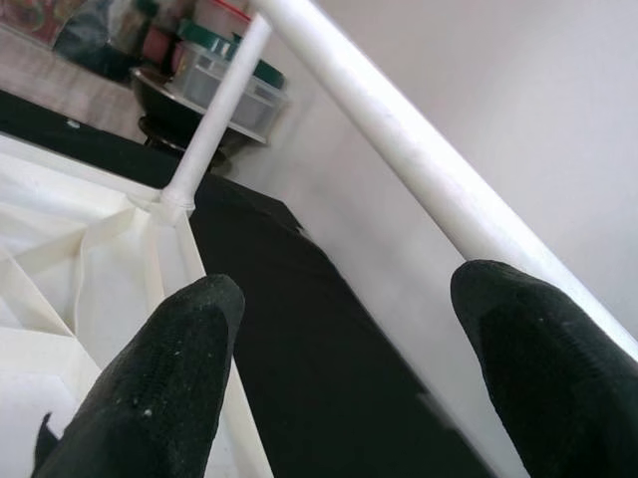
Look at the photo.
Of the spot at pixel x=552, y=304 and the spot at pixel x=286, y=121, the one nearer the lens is the spot at pixel x=552, y=304.
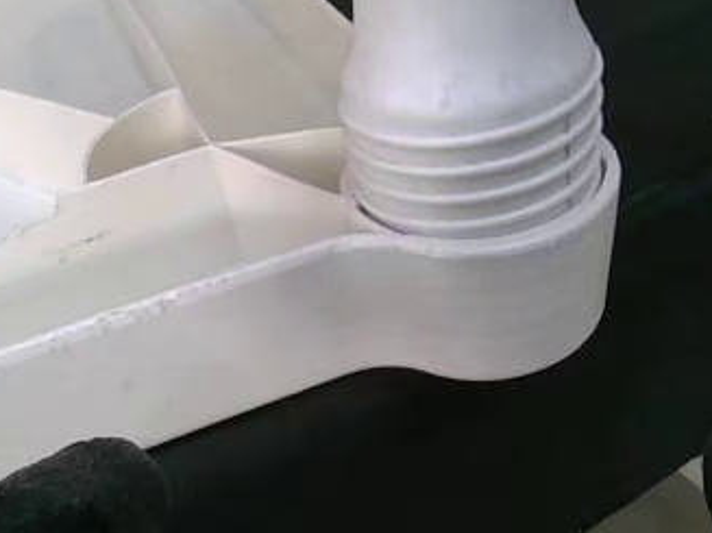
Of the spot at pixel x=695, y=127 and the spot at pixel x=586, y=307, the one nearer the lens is the spot at pixel x=586, y=307.
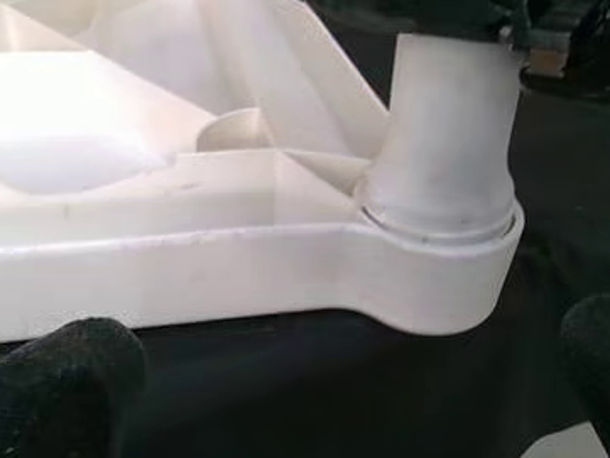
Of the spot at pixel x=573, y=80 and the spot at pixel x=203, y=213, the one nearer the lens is the spot at pixel x=573, y=80.
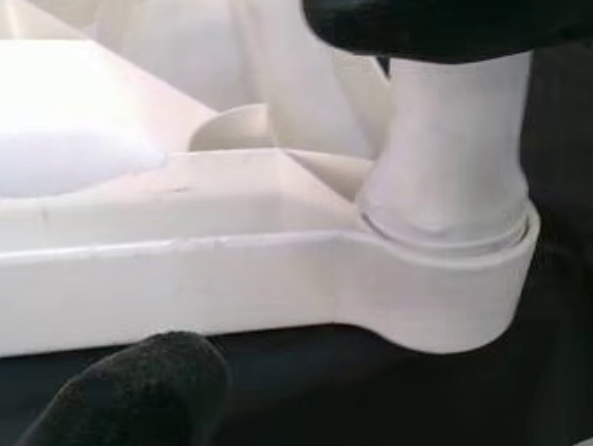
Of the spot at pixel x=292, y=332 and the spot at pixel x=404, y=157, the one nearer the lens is the spot at pixel x=404, y=157.
